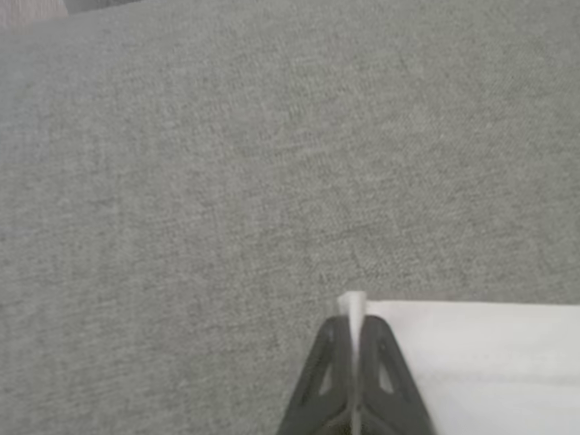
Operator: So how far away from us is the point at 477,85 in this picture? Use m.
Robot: 0.135
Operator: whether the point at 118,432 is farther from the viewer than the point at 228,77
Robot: no
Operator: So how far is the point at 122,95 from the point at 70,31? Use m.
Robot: 0.033
